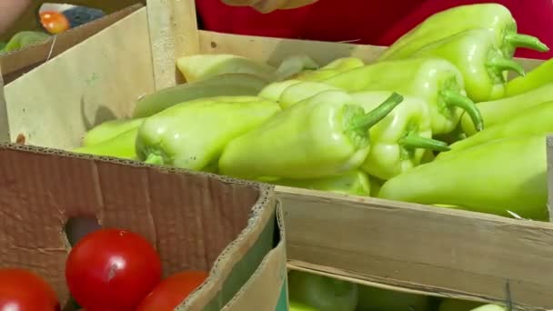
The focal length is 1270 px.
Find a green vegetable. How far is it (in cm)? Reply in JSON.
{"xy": [306, 140], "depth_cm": 92.0}
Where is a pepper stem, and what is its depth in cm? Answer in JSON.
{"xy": [376, 113], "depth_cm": 90.1}
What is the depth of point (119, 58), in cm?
121.0
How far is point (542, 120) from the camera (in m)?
0.92
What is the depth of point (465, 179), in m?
0.90
